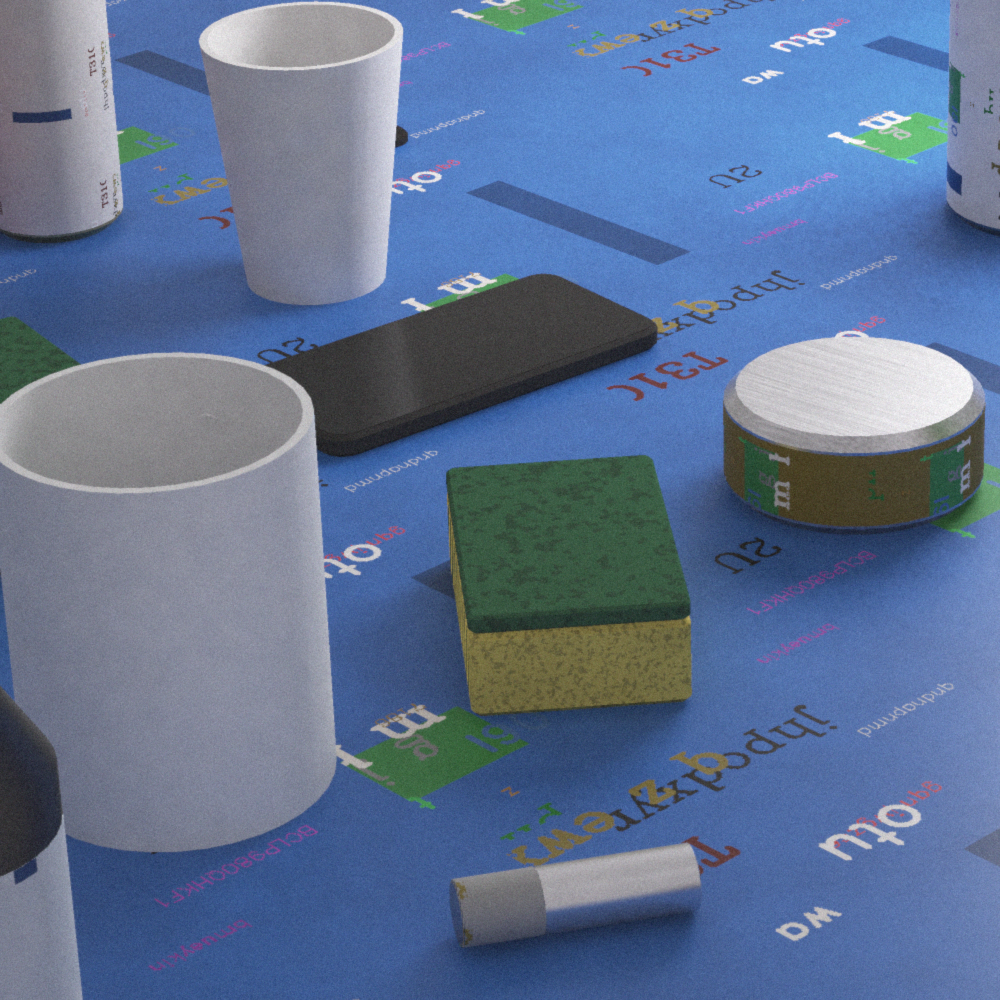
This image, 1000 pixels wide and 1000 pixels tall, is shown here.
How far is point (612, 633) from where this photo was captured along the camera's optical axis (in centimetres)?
106.9

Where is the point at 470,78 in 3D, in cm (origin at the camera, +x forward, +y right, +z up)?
(156.8, -1.3, 18.0)

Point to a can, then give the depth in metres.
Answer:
(854,435), 1.160 metres

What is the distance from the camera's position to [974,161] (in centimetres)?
138.1

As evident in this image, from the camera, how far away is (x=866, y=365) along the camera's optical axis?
1207 millimetres

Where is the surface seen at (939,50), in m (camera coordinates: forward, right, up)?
(1.578, 0.189, 0.193)

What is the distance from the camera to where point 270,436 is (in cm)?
104.4

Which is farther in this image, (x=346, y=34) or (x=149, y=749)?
(x=346, y=34)

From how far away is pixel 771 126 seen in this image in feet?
4.933

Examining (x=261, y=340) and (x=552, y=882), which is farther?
(x=261, y=340)

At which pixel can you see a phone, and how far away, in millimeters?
[460, 360], 1287 millimeters

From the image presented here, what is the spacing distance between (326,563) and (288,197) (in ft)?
0.685

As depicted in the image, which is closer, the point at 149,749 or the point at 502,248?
the point at 149,749

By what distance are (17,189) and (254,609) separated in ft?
1.487

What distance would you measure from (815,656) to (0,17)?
17.84 inches

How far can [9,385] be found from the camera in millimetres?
1208

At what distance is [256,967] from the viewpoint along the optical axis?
96.6 cm

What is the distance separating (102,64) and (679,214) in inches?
9.02

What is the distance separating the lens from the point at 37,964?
86.5cm
